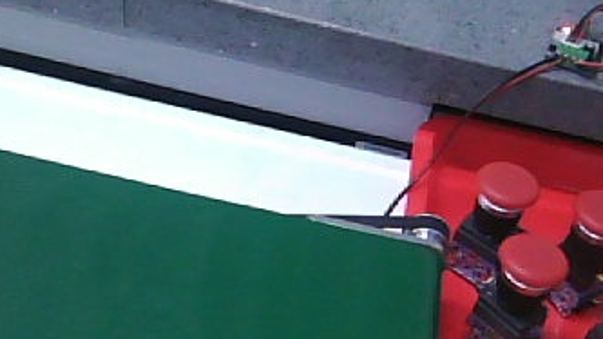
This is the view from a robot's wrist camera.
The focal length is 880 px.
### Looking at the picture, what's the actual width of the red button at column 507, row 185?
Best guess: 3.5 cm.

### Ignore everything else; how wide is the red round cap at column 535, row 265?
About 3.6 cm, judging by the image.

